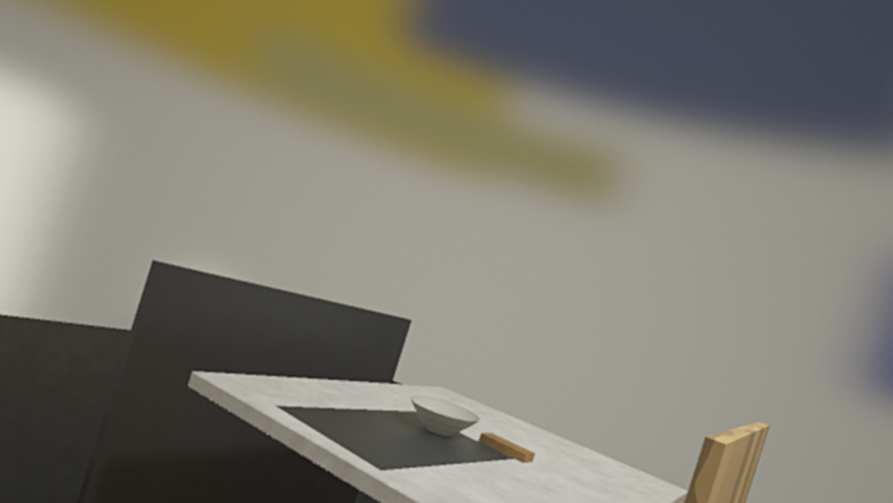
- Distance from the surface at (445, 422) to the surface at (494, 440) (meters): 0.126
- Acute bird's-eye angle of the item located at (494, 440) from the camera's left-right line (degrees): 36
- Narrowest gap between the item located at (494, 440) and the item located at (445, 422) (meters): 0.029
